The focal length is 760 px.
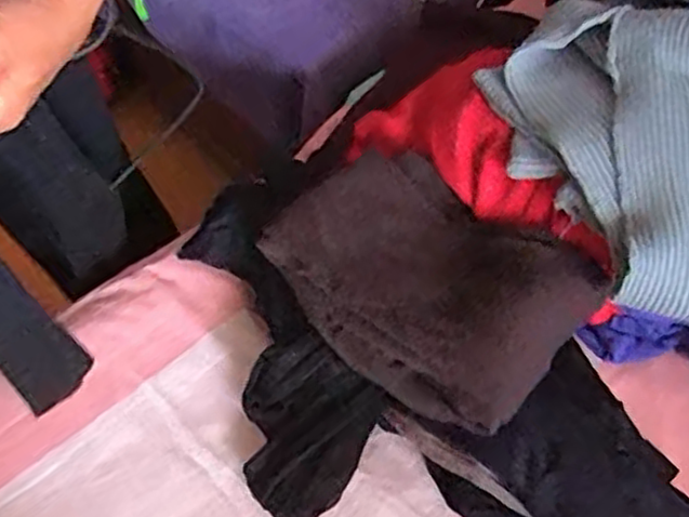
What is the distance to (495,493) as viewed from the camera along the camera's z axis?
0.490m

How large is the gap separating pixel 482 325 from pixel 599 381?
0.112 m

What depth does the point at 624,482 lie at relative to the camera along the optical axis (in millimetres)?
460

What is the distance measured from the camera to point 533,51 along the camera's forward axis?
1.834ft

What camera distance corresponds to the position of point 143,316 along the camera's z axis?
2.097 feet

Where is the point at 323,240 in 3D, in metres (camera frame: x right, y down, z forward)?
(-0.012, -0.012, 0.562)

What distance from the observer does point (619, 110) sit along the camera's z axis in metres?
0.516

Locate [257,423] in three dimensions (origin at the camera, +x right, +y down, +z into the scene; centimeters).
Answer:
(-6.1, 12.2, 56.3)

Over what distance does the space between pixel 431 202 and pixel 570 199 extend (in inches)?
4.48

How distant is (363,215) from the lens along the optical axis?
1.913ft

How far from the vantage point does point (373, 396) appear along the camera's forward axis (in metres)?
0.536

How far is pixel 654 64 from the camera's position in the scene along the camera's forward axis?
0.513 meters

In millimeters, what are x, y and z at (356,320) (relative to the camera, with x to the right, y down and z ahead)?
(11, 45, 535)

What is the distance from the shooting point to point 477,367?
480 millimetres
